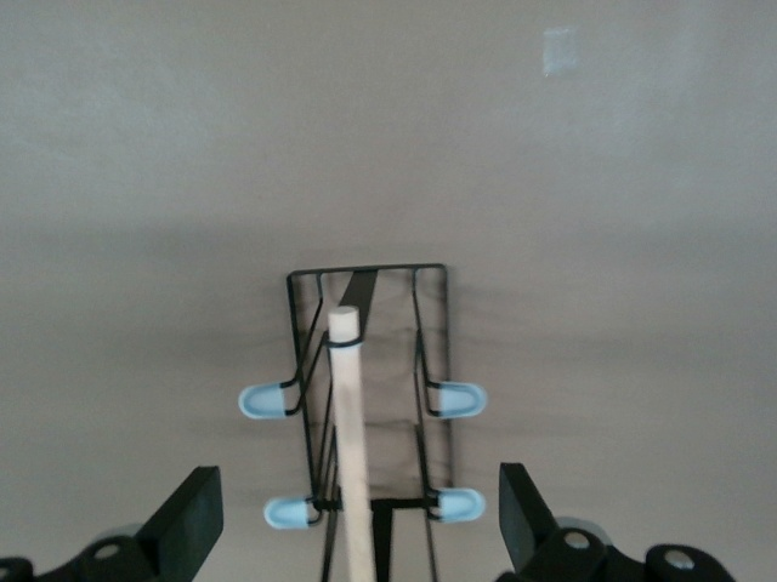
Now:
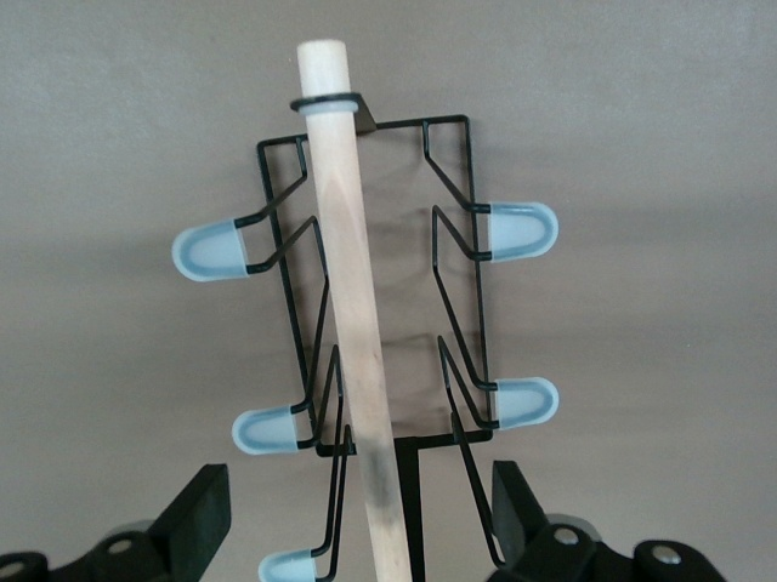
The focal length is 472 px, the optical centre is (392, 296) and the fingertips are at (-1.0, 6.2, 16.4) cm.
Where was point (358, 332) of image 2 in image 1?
[354, 469]
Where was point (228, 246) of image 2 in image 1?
[274, 398]
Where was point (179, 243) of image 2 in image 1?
[243, 395]
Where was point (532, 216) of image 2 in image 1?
[467, 392]
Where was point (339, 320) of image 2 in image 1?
[341, 460]
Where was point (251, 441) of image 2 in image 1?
[276, 519]
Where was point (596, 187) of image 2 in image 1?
[542, 321]
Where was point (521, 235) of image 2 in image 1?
[460, 403]
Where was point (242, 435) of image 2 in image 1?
[270, 515]
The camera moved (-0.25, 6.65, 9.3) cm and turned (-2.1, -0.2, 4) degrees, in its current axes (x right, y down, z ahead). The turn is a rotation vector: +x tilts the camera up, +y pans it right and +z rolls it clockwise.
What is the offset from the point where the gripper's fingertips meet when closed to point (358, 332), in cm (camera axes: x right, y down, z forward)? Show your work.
Match in image 1: (354, 469)
Lens distortion: small
Corrected for the turn = (354, 469) rotated by (2.1, 0.2, -4) degrees = (368, 452)
Parallax in y = 452 − 332 = 120 px
Pixels from centre = 452 − 296 = 156 px
Depth = (focal length × move down − pixels from centre × move ahead) / parallax = (472 × 6.65 − 156 × 9.3) / 120 = (3138.8 − 1450.8) / 120 = 1688 / 120 = 14.1 cm
Right of the camera = (x − centre x) × depth / focal length = (358 − 392) × 14.1 / 472 = -1.0 cm
Down from the camera = (y − centre y) × depth / focal length = (332 − 296) × 14.1 / 472 = 1.1 cm
From the fingertips = (right, down, depth) − fingertips = (-1.0, 1.1, 14.1) − (-1.0, 6.2, 16.4) = (0.0, -5.1, -2.3) cm
Would the fingertips close on that exact spot? no
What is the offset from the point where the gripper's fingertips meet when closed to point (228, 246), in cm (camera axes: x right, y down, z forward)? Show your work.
Match in image 1: (274, 398)
Lens distortion: small
Corrected for the turn = (274, 398) rotated by (2.1, 0.2, -4) degrees = (283, 388)
Parallax in y = 388 − 246 = 142 px
Pixels from centre = 388 − 296 = 92 px
Depth = (focal length × move down − pixels from centre × move ahead) / parallax = (472 × 6.65 − 92 × 9.3) / 142 = (3138.8 − 855.6) / 142 = 2283.2 / 142 = 16.1 cm
Right of the camera = (x − centre x) × depth / focal length = (228 − 392) × 16.1 / 472 = -5.6 cm
Down from the camera = (y − centre y) × depth / focal length = (246 − 296) × 16.1 / 472 = -1.7 cm
From the fingertips = (right, down, depth) − fingertips = (-5.6, -1.7, 16.1) − (-1.0, 6.2, 16.4) = (-4.6, -7.9, -0.3) cm
Would the fingertips close on that exact spot? no
